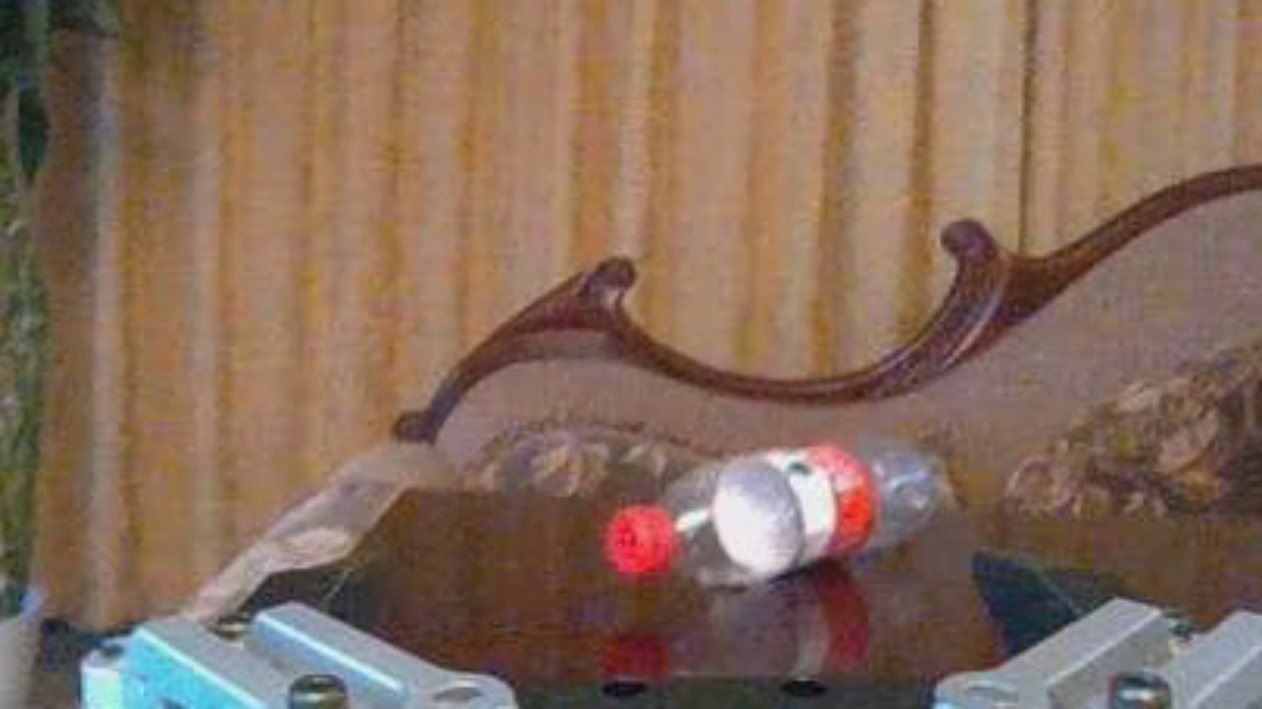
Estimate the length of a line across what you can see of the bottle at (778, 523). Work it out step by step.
Real size ≈ 6.2 cm
Edges: (761, 451), (790, 569)
Apparent size = √((790 - 761)² + (569 - 451)²) = 122 px
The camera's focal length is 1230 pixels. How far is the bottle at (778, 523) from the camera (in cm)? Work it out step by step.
Distance from the camera = focal length × real size / apparent size = 1230 × 6.2 / 122 = 62.5 cm
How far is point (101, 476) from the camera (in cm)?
248.4
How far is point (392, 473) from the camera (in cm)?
178.3
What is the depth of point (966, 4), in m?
2.392
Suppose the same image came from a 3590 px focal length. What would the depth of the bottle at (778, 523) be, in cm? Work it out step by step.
Distance from the camera = focal length × real size / apparent size = 3590 × 6.2 / 122 = 182.4 cm
